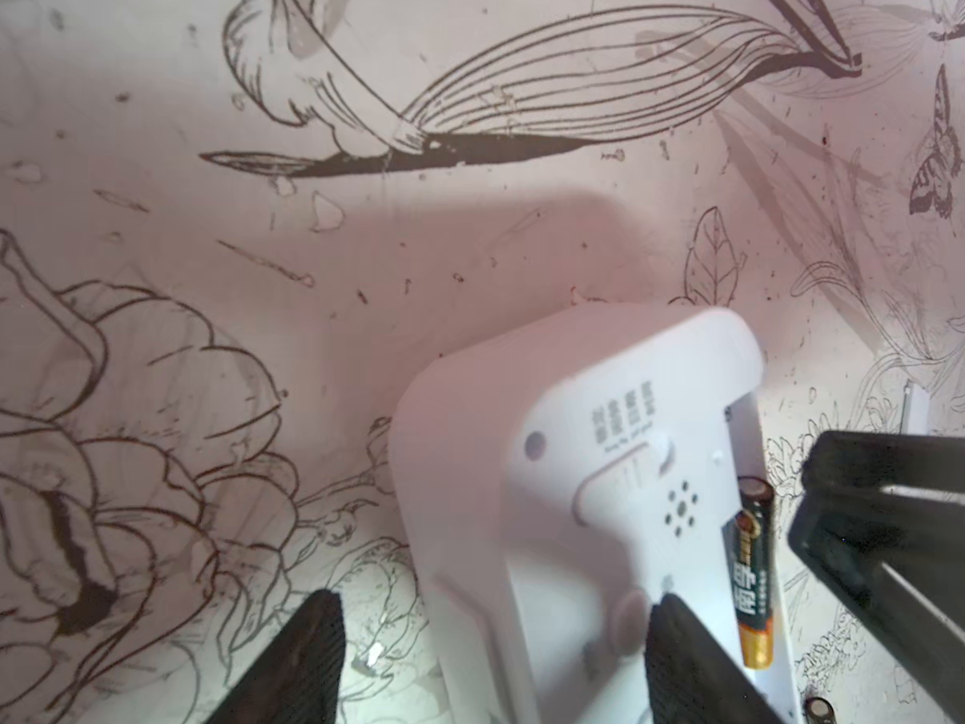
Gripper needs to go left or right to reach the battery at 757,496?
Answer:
Right
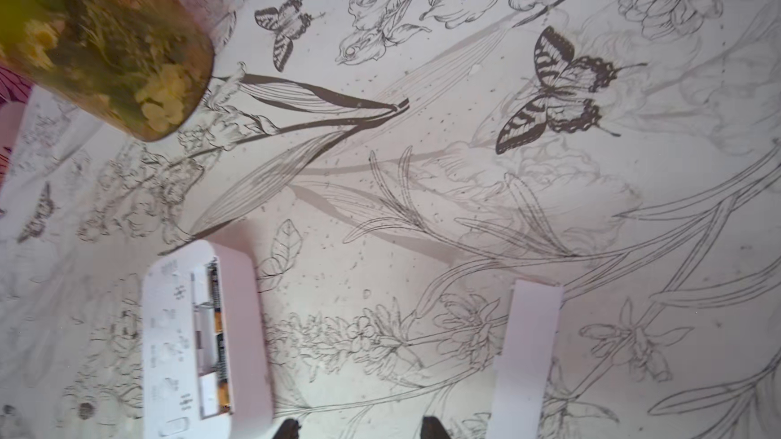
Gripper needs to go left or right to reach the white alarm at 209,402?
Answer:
Left
